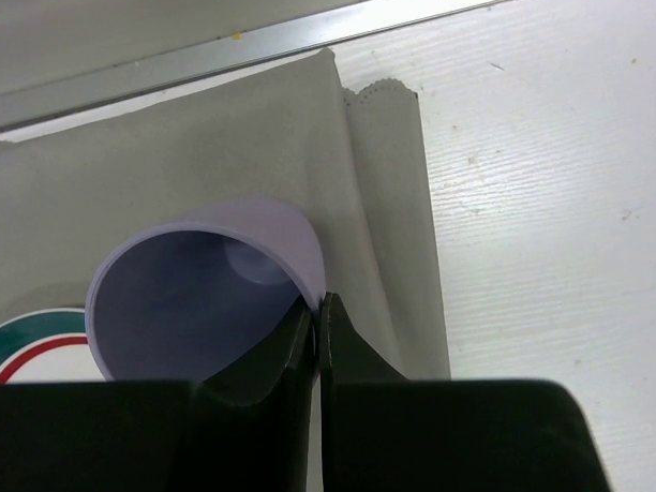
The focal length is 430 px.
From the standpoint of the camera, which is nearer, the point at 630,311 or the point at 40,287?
the point at 630,311

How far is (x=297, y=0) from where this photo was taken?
24.1 centimetres

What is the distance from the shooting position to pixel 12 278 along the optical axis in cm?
27.2

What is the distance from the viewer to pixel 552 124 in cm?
24.5

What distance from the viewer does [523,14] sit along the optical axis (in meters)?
0.24

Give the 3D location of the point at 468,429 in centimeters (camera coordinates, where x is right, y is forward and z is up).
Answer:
(1.0, 3.1, -1.3)

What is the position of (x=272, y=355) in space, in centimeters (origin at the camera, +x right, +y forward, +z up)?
(-1.2, 8.9, -2.3)

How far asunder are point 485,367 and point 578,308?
0.07 m

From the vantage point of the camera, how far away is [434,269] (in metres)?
0.24

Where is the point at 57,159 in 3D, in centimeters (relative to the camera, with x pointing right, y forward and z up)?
(-16.9, 26.4, 5.4)

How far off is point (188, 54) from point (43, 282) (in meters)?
0.17

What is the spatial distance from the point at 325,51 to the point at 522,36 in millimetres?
116

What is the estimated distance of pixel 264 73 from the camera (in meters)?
0.24

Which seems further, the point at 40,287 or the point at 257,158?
the point at 40,287

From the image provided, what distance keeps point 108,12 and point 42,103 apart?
71mm

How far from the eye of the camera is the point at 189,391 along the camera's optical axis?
0.03m

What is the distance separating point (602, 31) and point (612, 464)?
0.26m

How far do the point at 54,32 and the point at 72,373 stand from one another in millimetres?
210

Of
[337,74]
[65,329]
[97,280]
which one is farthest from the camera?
[65,329]

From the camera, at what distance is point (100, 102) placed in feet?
0.86

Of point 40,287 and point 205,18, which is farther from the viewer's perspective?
point 40,287

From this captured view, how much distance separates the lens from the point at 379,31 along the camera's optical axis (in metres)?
0.25

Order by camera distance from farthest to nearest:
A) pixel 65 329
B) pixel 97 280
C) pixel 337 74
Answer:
pixel 65 329
pixel 337 74
pixel 97 280
